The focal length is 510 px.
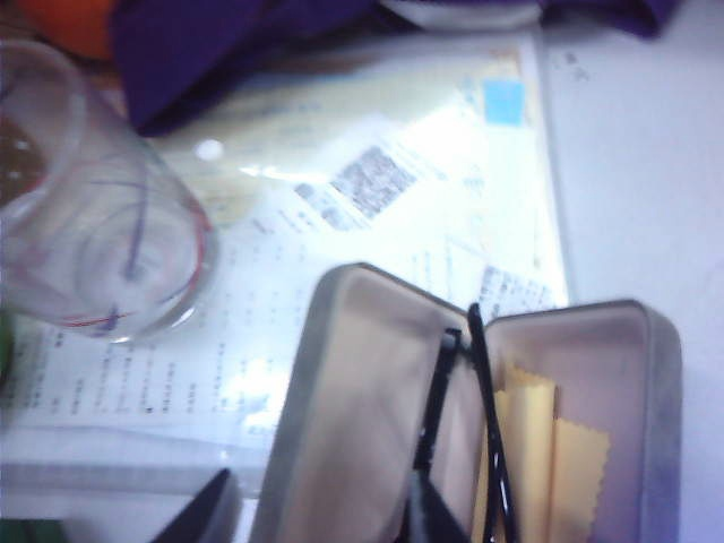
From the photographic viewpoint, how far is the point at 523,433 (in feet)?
0.52

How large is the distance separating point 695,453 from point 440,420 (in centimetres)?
8.9

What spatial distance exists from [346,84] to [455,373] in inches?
6.07

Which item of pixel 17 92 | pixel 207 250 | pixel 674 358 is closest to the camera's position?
pixel 674 358

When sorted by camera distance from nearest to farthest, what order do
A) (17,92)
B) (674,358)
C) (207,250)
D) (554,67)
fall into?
(674,358) < (17,92) < (207,250) < (554,67)

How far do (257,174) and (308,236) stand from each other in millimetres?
43

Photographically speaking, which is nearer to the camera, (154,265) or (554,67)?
(154,265)

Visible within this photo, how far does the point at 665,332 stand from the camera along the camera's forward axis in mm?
136

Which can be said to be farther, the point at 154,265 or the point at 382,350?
the point at 154,265

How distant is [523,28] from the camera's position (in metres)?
0.26

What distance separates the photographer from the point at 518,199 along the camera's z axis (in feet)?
0.71

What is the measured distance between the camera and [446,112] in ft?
0.79

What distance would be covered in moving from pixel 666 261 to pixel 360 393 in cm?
13.6

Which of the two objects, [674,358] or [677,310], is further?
[677,310]

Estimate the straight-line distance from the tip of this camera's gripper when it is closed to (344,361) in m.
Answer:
0.06

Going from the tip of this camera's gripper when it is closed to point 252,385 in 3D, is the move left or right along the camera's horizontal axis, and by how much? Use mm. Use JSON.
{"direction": "left", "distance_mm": 38}

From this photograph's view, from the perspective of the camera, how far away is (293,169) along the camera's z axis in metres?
0.24

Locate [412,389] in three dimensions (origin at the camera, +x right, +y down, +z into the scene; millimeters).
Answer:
(14, 39, 173)

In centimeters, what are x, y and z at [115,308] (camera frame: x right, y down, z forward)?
(-9.4, 1.3, 19.0)

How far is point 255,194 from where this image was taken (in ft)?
0.77

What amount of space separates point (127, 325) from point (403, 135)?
0.14m

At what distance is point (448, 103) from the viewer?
0.24 metres

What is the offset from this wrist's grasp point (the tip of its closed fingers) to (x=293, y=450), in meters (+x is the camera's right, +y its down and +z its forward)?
(-0.012, 0.010, 0.043)

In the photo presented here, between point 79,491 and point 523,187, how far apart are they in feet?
0.71

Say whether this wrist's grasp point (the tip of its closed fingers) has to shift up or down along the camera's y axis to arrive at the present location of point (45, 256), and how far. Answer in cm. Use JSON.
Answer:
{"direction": "up", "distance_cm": 4.3}

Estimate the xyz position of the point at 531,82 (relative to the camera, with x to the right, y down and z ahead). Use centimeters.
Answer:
(7.5, -9.0, 24.3)

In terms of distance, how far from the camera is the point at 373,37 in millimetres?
266
